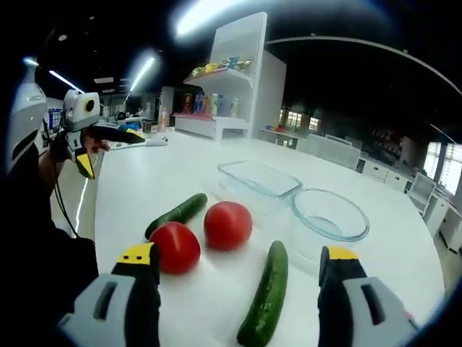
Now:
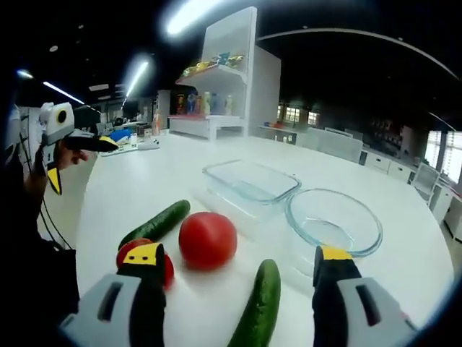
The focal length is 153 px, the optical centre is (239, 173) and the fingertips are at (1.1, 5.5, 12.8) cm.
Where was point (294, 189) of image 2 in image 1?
[296, 188]
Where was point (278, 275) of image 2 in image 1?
[286, 255]
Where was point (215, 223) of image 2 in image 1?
[236, 210]
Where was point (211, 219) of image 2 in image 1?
[233, 207]
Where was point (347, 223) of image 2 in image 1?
[340, 219]
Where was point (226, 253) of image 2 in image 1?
[243, 236]
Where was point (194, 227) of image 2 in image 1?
[219, 212]
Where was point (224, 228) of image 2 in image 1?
[242, 215]
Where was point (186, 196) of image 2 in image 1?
[202, 190]
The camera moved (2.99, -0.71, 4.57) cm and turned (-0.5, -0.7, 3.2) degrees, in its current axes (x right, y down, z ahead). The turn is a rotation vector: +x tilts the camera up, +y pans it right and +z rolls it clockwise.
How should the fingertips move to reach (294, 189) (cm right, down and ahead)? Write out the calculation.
Match in image 1: (296, 188)
Lens distortion: small
With the camera's turn undone = (296, 188) rotated by (0.5, 0.7, -3.2) degrees = (299, 183)
Disparity in y = 183 - 189 = -6 px, too small to triangulate
Estimated depth ≈ 26.1 cm
Right of the camera ≈ 9.9 cm
Down from the camera ≈ 2.9 cm
Offset = (right, down, depth) - fingertips = (9.9, 2.9, 26.1) - (1.1, 5.5, 12.8) = (8.8, -2.6, 13.3) cm
If I closed now, would that point be between the fingertips? no
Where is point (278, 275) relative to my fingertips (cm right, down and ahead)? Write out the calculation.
Match in image 1: (286, 255)
Lens distortion: too large to triangulate
Estimated depth ≈ 13.3 cm
Right of the camera ≈ 4.2 cm
Down from the camera ≈ 10.9 cm
Offset = (right, down, depth) - fingertips = (4.2, 10.9, 13.3) - (1.1, 5.5, 12.8) = (3.1, 5.4, 0.5) cm
If I closed now, would that point be between the fingertips? no
